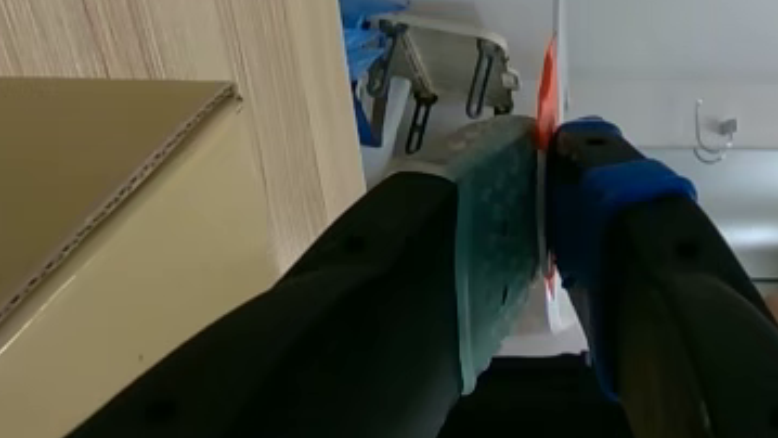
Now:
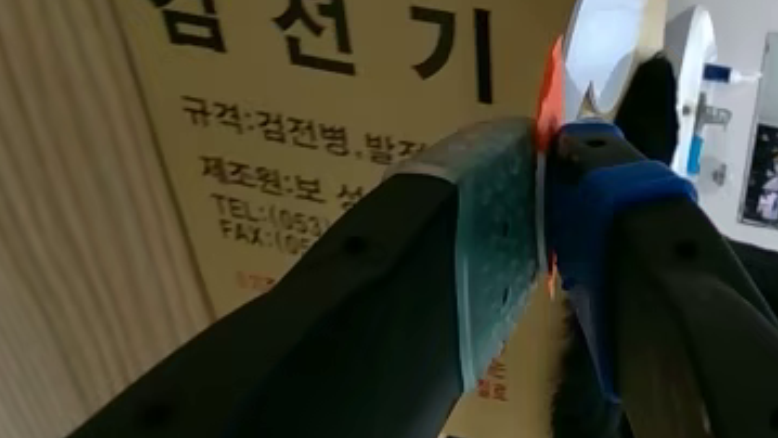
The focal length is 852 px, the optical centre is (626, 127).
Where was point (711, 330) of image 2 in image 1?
on the gripper
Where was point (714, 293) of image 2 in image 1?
on the gripper
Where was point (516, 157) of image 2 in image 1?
on the gripper
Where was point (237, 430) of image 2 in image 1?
on the gripper
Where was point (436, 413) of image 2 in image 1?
on the gripper
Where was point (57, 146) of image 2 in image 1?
out of view
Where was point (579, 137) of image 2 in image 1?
on the gripper
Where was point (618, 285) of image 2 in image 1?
on the gripper
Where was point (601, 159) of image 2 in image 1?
on the gripper
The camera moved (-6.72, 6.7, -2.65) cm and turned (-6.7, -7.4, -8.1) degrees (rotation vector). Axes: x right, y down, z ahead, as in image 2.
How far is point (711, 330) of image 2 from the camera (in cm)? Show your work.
Same point in image 1: it moves with the camera, so can't triangulate
Estimated depth ≈ 7.7 cm
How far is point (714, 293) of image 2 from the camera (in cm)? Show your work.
Same point in image 1: it moves with the camera, so can't triangulate
Estimated depth ≈ 8.3 cm
